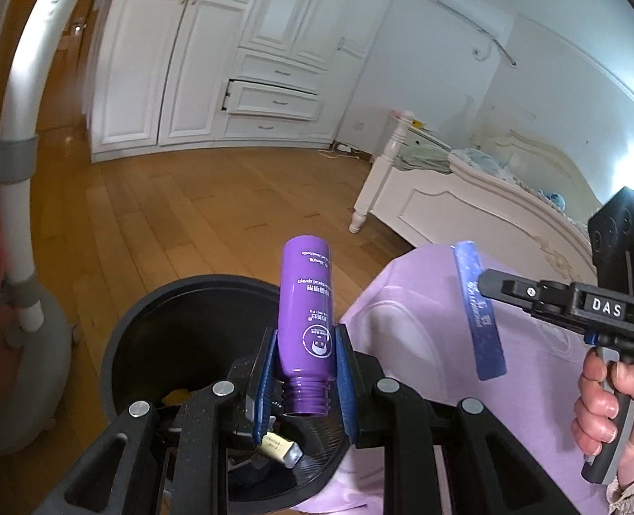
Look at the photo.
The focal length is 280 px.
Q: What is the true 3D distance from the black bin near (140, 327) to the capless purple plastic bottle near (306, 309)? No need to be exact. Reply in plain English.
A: The black bin near (140, 327) and the capless purple plastic bottle near (306, 309) are 24 cm apart.
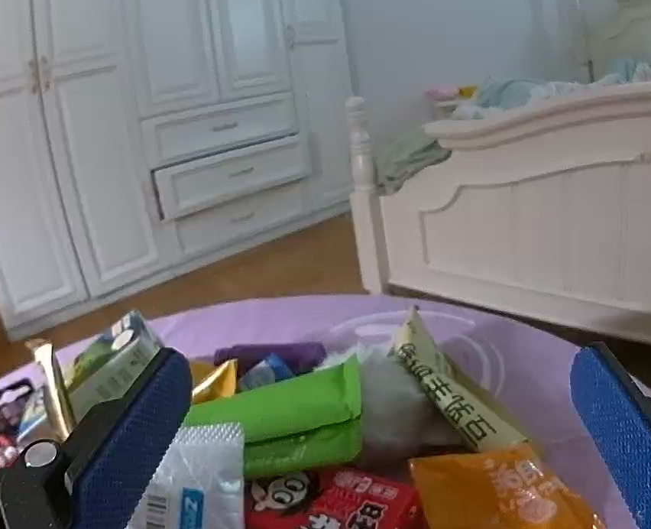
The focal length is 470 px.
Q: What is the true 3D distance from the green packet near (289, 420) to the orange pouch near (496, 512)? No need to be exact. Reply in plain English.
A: The green packet near (289, 420) and the orange pouch near (496, 512) are 11 cm apart.
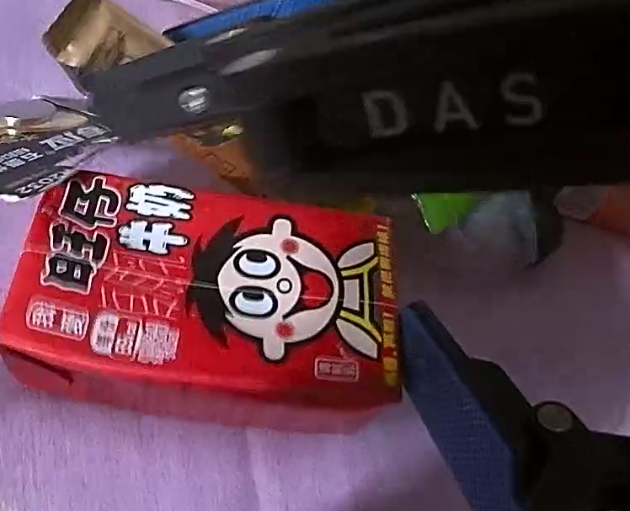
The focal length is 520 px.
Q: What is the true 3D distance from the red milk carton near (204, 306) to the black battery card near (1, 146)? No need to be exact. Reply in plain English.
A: The red milk carton near (204, 306) and the black battery card near (1, 146) are 6 cm apart.
